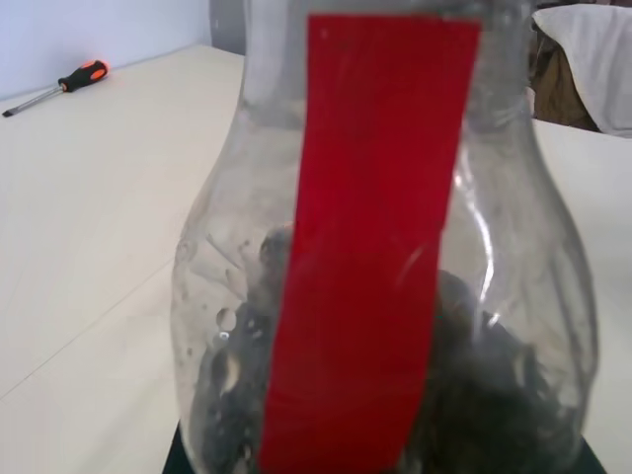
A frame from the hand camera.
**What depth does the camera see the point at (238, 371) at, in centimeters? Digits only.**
7.0

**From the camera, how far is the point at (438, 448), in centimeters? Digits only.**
6.1

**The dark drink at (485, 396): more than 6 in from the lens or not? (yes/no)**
no

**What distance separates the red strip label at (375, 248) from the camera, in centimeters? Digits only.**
6.8

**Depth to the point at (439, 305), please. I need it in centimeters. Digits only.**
6.9

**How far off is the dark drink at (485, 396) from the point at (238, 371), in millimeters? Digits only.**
42

